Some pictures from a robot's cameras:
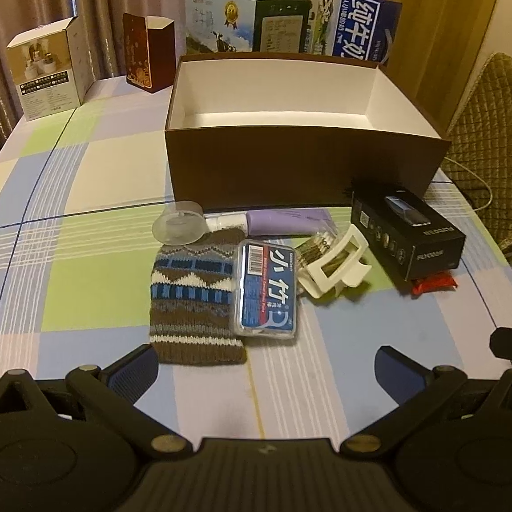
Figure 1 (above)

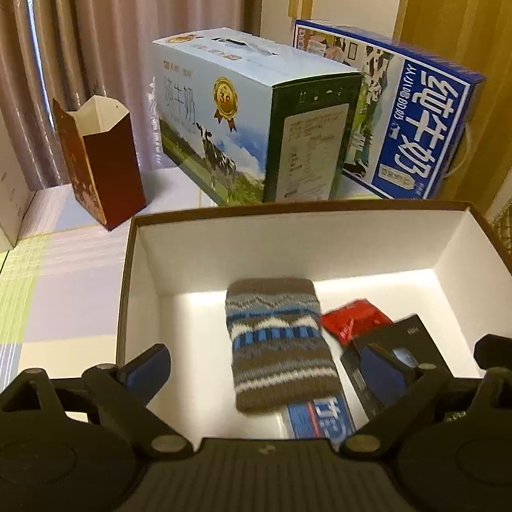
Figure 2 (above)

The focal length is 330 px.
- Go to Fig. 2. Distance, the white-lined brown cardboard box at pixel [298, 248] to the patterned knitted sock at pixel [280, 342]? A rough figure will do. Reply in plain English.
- Around 95 mm, point to point.
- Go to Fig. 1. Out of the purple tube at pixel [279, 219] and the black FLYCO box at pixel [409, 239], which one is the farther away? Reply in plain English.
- The purple tube is more distant.
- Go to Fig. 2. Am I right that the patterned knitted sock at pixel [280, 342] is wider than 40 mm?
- yes
